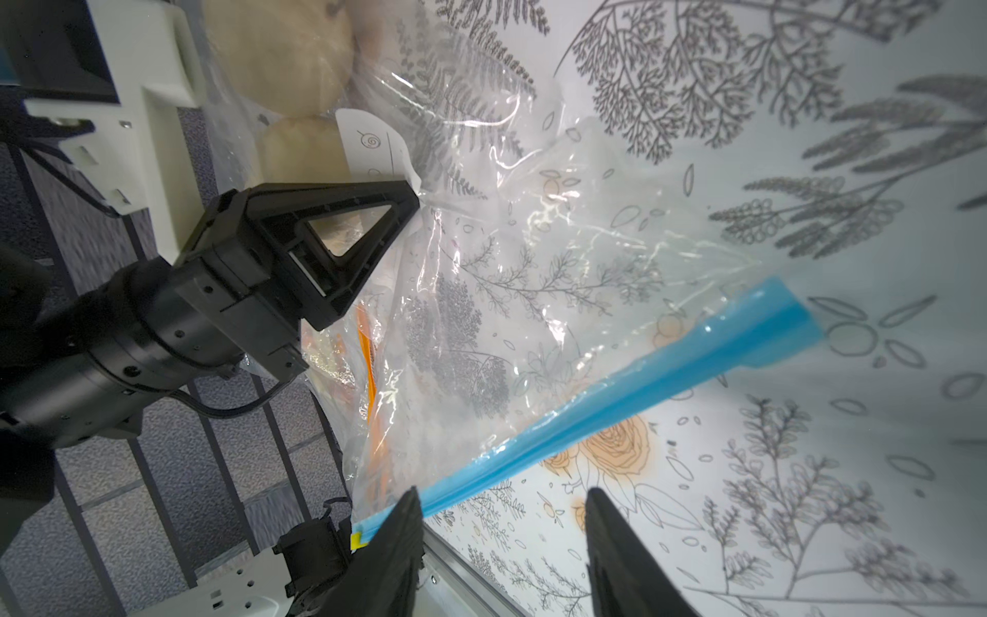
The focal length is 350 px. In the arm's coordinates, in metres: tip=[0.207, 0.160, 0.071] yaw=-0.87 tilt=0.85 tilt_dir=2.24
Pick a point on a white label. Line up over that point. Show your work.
White label: at (375, 148)
Going straight down, the gripper lands at: (622, 406)
Gap right in the picture ≈ -0.148 m
Gap up in the picture ≈ 0.080 m
Picture right, in the arm's axes = (cos(yaw), sin(yaw)) = (cos(-0.87), sin(-0.87)) = (0.645, -0.764)
Picture up, in the arm's axes = (-sin(yaw), cos(yaw)) = (0.764, 0.645)
Move = gap right × picture right + gap up × picture up = -0.148 × (0.645, -0.764) + 0.080 × (0.764, 0.645) = (-0.034, 0.165) m
Goal = tip + move = (0.207, 0.160) + (-0.034, 0.165) = (0.173, 0.325) m
Length of the move = √((-0.034)² + 0.165²) = 0.168 m
Lined up already (within 0.02 m)? 0.168 ≥ 0.02, so no
